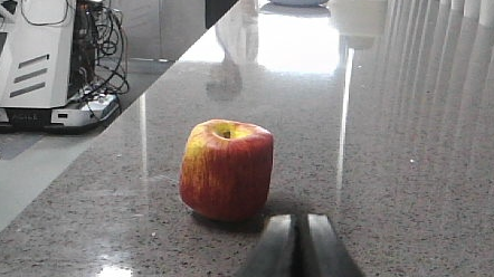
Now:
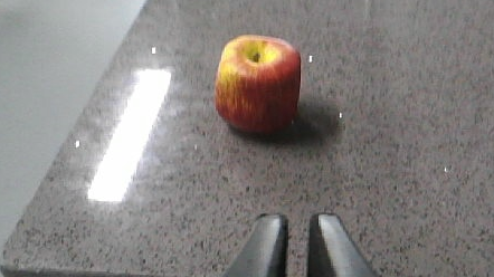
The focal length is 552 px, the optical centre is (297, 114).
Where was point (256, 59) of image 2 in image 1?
[227, 136]
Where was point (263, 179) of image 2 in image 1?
[227, 264]
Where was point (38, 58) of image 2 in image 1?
out of view
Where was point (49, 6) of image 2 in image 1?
[17, 182]
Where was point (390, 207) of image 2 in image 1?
out of view
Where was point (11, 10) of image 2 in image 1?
out of view
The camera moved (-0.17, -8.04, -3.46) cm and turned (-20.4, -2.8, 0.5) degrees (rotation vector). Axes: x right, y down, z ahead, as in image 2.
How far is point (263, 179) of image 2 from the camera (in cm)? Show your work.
In image 1: (227, 264)
Lens distortion: small
Without the rotation = (227, 264) rotated by (20.4, 2.8, -0.5) degrees = (257, 64)
Parallax in y = 64 - 179 = -115 px
Pixels from centre = 64 - 114 = -50 px
Depth = (focal length * move down - pixels from centre * move ahead) / parallax = (552 * (-8.04) - (-50) * (-3.46)) / (-115) = (-4438.08 - 173) / (-115) = -4611.08 / (-115) = 40.1 cm
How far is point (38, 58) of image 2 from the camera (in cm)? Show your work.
In image 1: out of view, so can't triangulate
Depth ~ 197.1 cm
